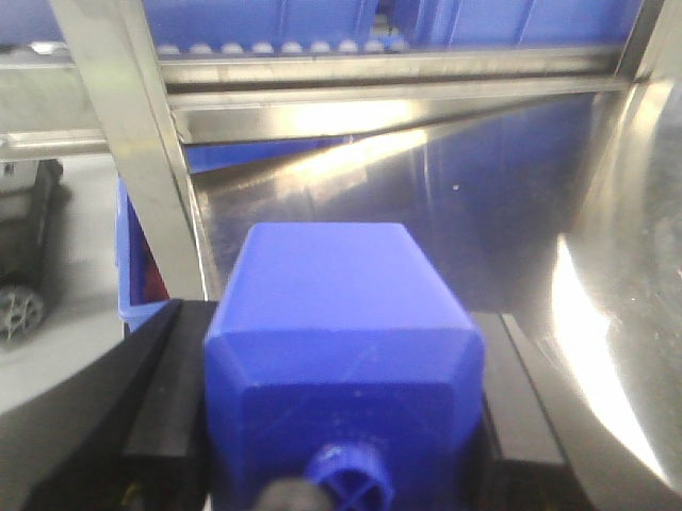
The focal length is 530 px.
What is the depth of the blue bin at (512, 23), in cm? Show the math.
True span ≈ 29.0 cm
Opposite edges: (392, 23), (633, 23)
Span in pixels = 633 - 392 = 241 px
Depth = focal length * true span / span in pixels = 530 * 29.0 / 241 = 63.8 cm
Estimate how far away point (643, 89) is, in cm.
64.8
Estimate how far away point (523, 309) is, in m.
0.41
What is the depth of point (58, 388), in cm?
8.0
